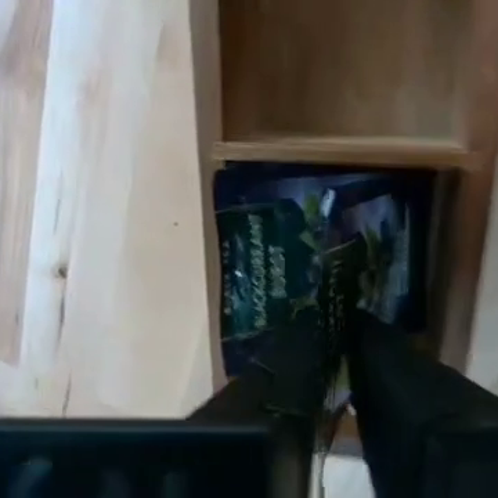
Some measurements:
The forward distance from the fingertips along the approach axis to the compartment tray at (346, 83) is 66 millimeters.
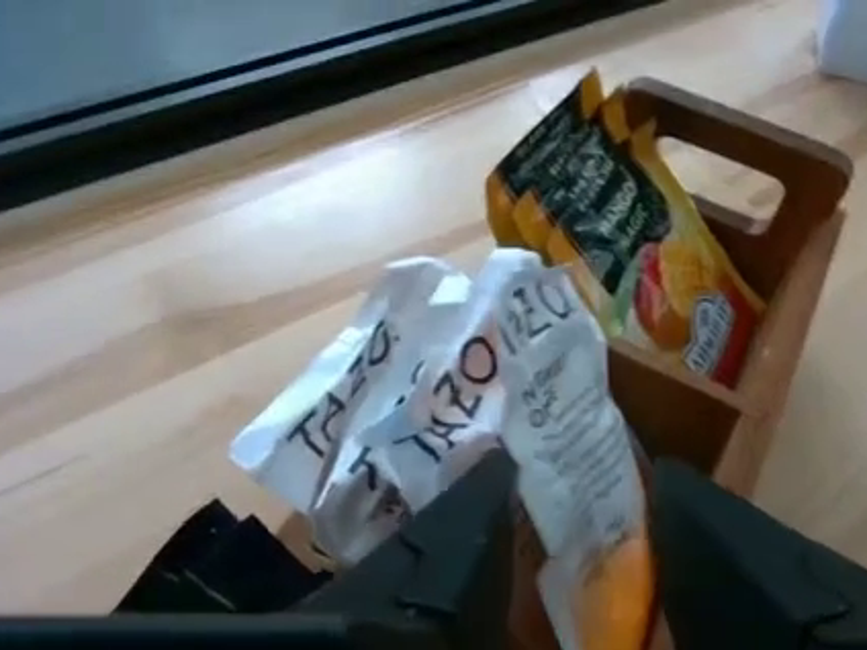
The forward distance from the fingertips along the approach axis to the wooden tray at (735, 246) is 117 millimeters.
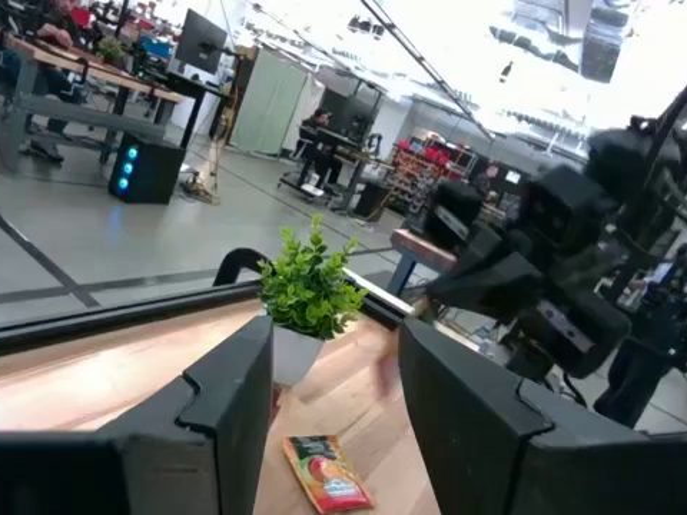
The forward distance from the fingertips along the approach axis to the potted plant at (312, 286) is 343 millimeters.
